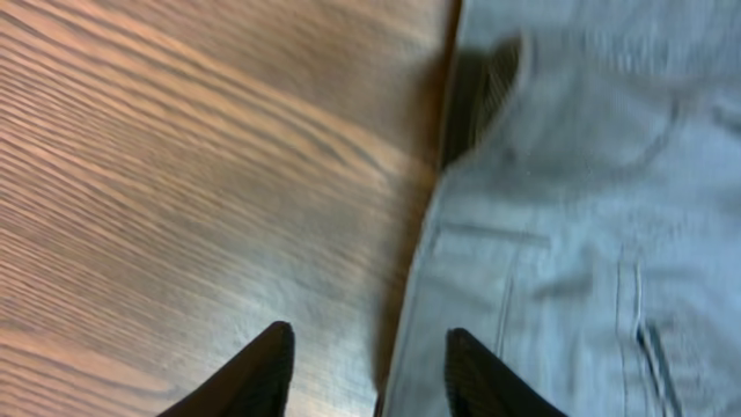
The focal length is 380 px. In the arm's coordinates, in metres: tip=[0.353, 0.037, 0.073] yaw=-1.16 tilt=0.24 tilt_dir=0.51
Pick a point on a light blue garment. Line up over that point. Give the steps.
Light blue garment: pixel (577, 256)
Where the gripper would land: (373, 242)
Error right in the picture ~ 0.098 m
Error up in the picture ~ -0.006 m
Picture right, in the arm's axes = (cos(yaw), sin(yaw)) = (cos(-1.16), sin(-1.16)) = (0.399, -0.917)
Picture up, in the arm's axes = (-sin(yaw), cos(yaw)) = (0.917, 0.399)
Move = error right * picture right + error up * picture up = 0.098 * (0.399, -0.917) + (-0.006) * (0.917, 0.399) = (0.034, -0.092) m
Target = tip + move = (0.353, 0.037) + (0.034, -0.092) = (0.387, -0.055) m
Length of the move = sqrt(0.034**2 + (-0.092)**2) = 0.098 m
Lined up before moving (within 0.02 m)? 0.098 >= 0.02, so no
